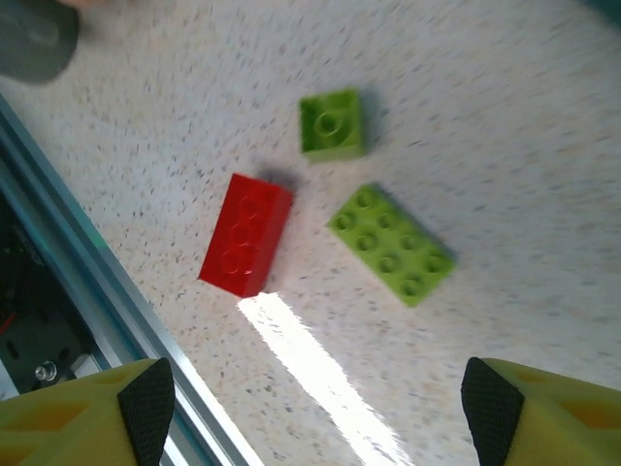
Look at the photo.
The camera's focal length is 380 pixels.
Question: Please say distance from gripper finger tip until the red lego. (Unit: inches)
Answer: Approximately 5.1in.

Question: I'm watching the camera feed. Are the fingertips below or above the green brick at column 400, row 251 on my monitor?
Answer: Below.

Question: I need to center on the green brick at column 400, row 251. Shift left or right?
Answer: right

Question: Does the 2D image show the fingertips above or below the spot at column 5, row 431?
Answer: Above.

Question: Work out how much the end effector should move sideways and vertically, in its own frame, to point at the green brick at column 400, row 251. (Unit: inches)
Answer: 1.7in to the right, 0.8in down.

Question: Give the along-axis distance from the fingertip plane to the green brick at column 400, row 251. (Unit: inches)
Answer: Roughly 4.0in.

